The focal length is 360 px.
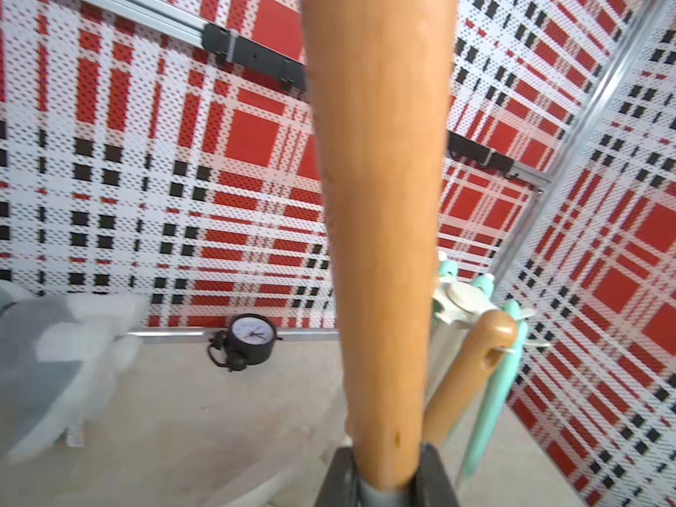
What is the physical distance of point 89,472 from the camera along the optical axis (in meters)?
0.454

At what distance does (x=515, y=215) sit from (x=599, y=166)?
20.4cm

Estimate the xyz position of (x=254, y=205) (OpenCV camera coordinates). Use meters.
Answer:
(-0.136, -0.076, 0.641)

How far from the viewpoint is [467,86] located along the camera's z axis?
63.7 centimetres

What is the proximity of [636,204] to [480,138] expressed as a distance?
0.343 meters

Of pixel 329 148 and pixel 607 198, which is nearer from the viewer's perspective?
pixel 329 148

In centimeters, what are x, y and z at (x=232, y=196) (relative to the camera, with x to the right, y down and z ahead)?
(-16.7, -8.7, 61.8)

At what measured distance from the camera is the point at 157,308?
0.689 metres

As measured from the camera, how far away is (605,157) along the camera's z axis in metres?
0.730

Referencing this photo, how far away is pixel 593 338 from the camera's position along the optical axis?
28.01 inches

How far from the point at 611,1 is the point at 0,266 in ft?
3.613

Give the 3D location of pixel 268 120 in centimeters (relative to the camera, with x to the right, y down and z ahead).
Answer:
(-10.0, -18.7, 56.8)

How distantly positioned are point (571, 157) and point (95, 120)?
2.939ft

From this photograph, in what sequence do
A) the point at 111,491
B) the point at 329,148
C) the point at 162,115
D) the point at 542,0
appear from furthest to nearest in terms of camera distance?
the point at 542,0, the point at 162,115, the point at 111,491, the point at 329,148

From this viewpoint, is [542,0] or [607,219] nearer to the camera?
[542,0]

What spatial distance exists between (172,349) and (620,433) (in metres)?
0.853

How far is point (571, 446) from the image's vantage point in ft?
2.384

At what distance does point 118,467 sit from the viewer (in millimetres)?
465

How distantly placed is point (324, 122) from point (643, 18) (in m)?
0.986

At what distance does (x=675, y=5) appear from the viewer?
642 millimetres

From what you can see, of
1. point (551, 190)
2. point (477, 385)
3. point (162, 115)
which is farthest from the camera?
point (551, 190)

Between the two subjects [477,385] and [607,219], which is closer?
[477,385]

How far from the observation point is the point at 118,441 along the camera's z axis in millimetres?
491
